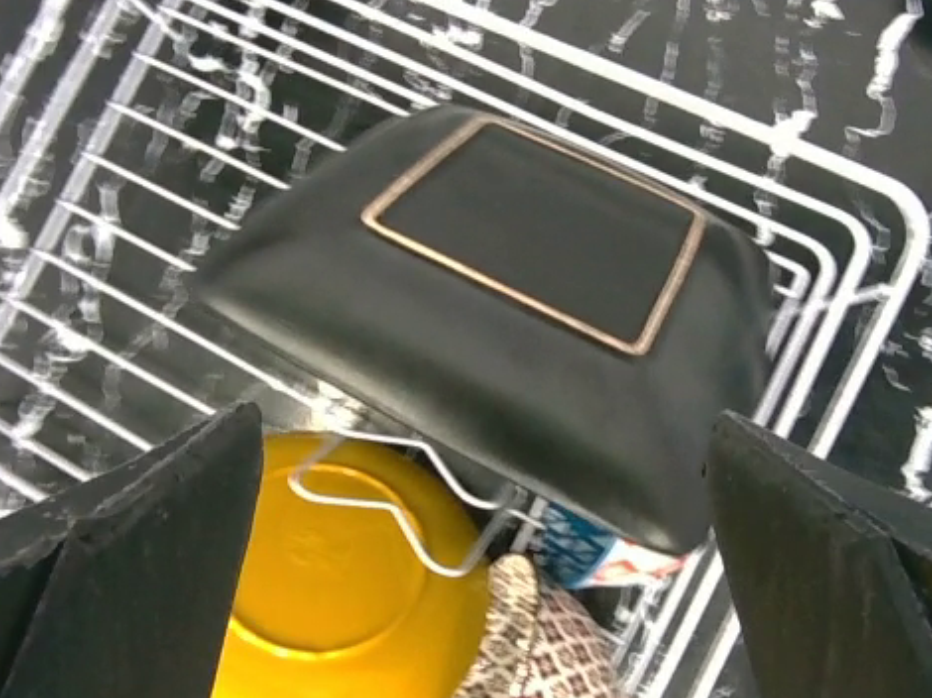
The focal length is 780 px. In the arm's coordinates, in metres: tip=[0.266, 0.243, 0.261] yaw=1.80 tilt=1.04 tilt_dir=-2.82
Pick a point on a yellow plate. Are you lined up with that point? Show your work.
Yellow plate: at (351, 641)
Spot straight below the gripper: (524, 439)
Offset right in the image ~ -0.072 m
Offset up in the image ~ -0.072 m
Image right, in the arm's axes = (cos(yaw), sin(yaw)) = (cos(1.80), sin(1.80)) = (-0.227, 0.974)
Image up, in the arm's axes = (-sin(yaw), cos(yaw)) = (-0.974, -0.227)
Move = offset right * image right + offset up * image up = -0.072 * (-0.227, 0.974) + (-0.072) * (-0.974, -0.227) = (0.086, -0.054) m
New position = tip + move = (0.266, 0.243) + (0.086, -0.054) = (0.352, 0.189) m
Length of the move = sqrt(0.086**2 + (-0.054)**2) = 0.102 m
Lined up (within 0.02 m)? 0.102 >= 0.02, so no
